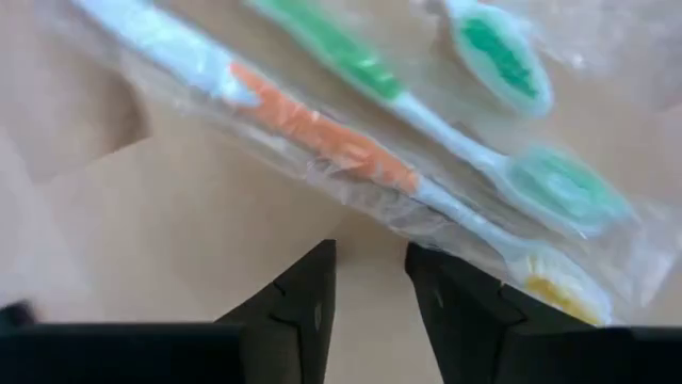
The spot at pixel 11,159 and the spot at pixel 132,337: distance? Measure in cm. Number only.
7.8
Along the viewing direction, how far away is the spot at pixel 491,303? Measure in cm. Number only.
6.5
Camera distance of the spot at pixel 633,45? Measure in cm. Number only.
6.8
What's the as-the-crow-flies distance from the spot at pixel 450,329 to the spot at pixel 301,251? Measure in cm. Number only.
4.2
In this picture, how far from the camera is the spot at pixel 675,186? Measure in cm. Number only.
7.2
